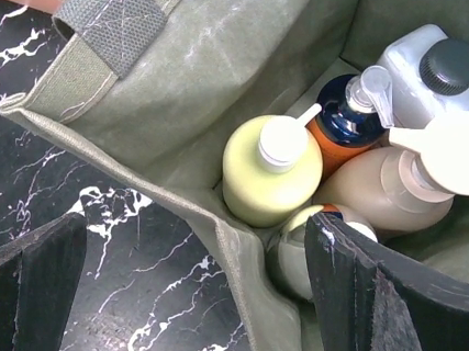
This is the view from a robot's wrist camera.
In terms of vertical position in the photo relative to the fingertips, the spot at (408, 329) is further down.
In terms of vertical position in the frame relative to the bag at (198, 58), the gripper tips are further down.
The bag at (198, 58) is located 12 centimeters from the end effector's fingertips.
